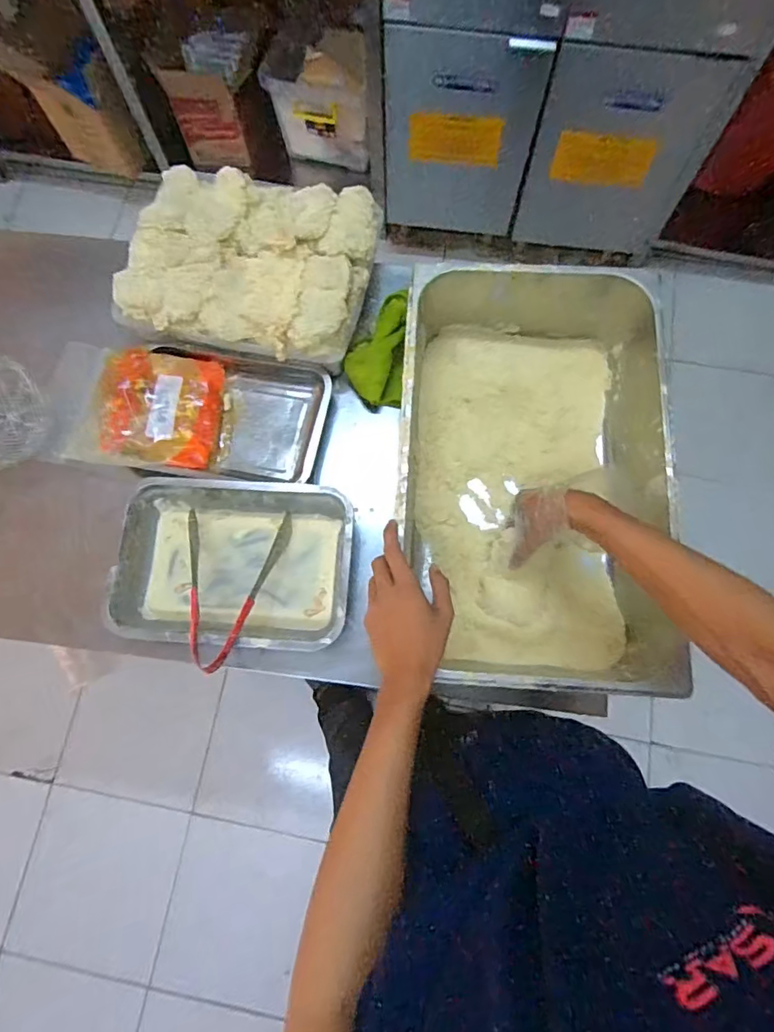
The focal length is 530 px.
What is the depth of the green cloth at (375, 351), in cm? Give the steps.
Edges: (386, 297), (378, 410)
Physical size ≈ 16.6 cm
Size in the image = √((386 - 378)² + (410 - 297)²) = 113 px
Depth = focal length · physical size / size in the image = 530 · 16.6 / 113 = 77.9 cm
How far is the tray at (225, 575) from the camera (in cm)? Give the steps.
Edges: (112, 572), (351, 572)
Physical size ≈ 32.5 cm
Size in the image = 351 - 112 = 239 px
Depth = focal length · physical size / size in the image = 530 · 32.5 / 239 = 72.1 cm
